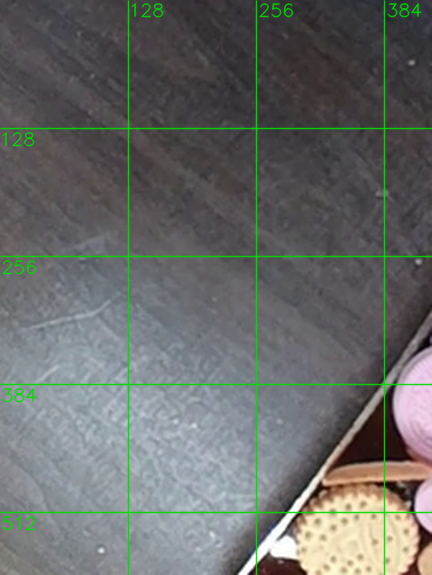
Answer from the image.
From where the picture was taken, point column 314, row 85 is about 239 mm away.
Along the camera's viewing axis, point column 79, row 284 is 261 mm out.
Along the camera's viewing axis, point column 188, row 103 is 246 mm out.
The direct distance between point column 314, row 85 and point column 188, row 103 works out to 48 mm.
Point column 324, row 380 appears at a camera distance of 254 mm.
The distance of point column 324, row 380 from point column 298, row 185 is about 74 mm.
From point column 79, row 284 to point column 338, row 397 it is 109 mm.
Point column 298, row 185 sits 245 mm from the camera.
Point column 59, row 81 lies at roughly 251 mm from the camera.
